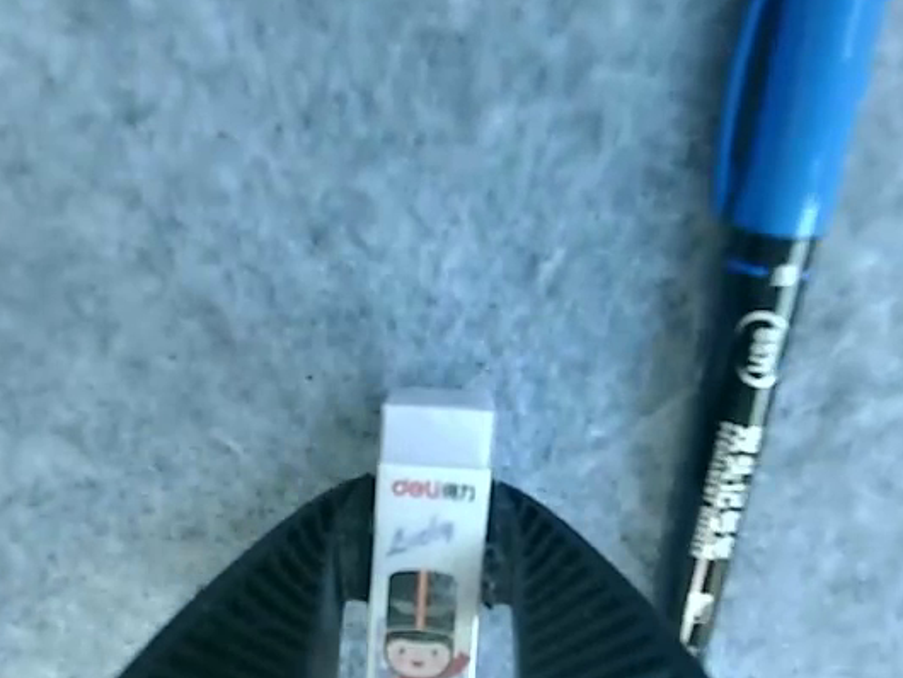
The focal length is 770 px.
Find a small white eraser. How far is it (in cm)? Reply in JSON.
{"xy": [433, 535], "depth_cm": 10.9}
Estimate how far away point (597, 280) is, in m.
0.113
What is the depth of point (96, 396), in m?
0.123
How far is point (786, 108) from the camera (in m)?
0.095
